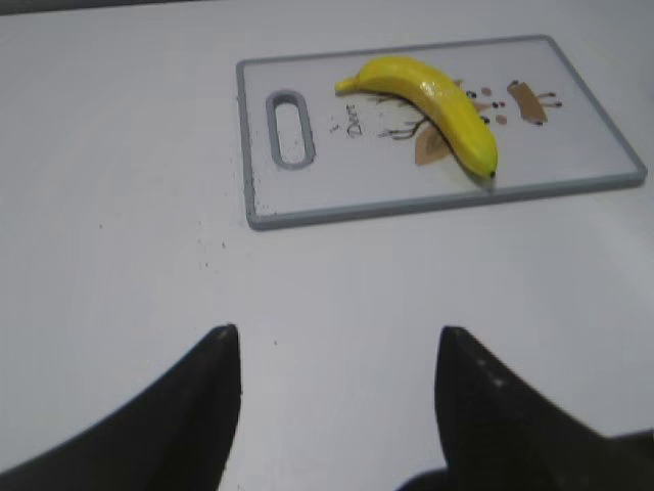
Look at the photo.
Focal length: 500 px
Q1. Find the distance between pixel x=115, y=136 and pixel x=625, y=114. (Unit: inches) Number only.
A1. 19.9

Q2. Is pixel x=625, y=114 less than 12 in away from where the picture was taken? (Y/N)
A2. N

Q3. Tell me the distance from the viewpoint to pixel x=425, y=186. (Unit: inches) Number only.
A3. 17.6

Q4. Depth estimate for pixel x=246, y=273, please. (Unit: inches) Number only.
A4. 15.9

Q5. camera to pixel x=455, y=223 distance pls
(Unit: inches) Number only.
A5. 16.9

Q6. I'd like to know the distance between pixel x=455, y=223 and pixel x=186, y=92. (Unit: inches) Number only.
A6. 12.4

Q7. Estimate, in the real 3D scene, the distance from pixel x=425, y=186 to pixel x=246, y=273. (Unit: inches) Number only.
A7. 6.9

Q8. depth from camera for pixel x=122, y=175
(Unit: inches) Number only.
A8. 18.5

